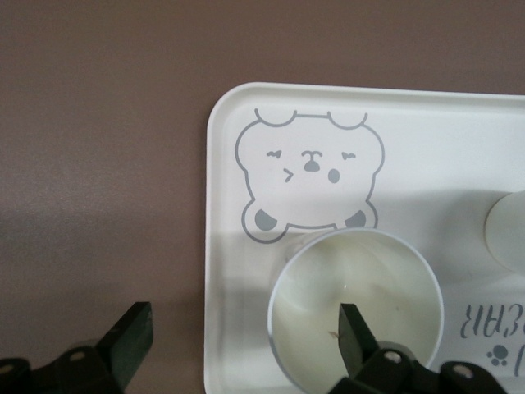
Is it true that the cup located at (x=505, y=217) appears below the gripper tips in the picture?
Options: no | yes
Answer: no
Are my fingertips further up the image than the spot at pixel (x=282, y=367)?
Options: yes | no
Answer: yes
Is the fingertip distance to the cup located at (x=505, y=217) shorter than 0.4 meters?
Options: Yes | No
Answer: Yes
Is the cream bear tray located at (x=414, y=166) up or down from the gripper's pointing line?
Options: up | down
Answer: up
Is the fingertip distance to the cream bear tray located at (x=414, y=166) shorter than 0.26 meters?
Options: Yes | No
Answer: Yes
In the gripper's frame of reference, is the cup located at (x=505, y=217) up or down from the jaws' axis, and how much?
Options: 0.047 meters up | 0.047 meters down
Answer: 0.047 meters up
